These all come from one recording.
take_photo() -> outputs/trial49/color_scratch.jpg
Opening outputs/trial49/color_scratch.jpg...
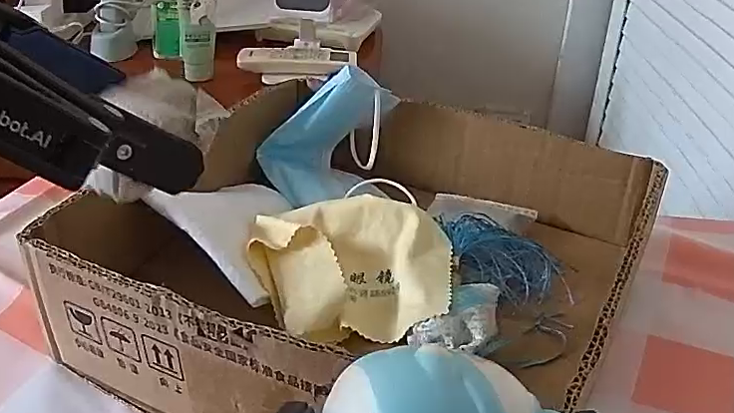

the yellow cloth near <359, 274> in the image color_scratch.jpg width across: 9.6 centimeters
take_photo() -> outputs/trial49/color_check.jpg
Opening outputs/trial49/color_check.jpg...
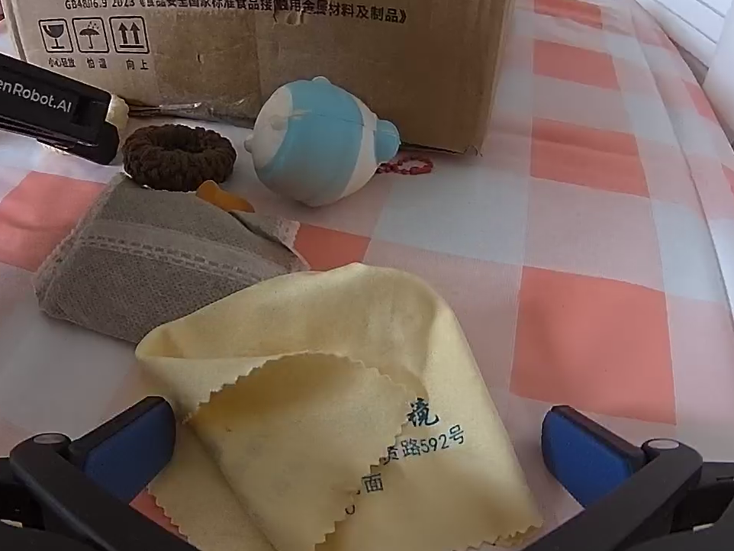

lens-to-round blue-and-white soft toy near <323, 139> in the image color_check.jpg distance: 18.6 centimeters
